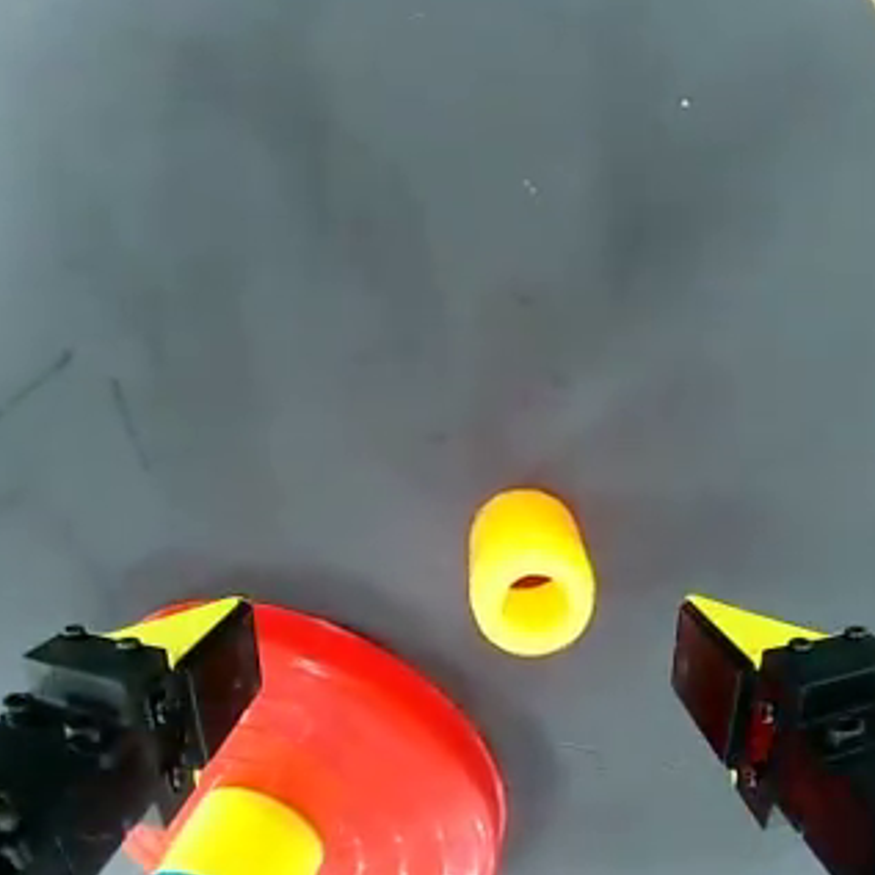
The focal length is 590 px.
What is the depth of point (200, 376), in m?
0.171
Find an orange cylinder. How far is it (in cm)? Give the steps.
Pixel: (534, 567)
Endpoints: (470, 574), (592, 574)
Size in pixels = 592 - 470 = 122 px
Real size ≈ 2.7 cm
Depth = focal length × real size / size in pixels = 590 × 2.7 / 122 = 13.1 cm
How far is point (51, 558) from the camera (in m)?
0.177
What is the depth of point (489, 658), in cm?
17.2
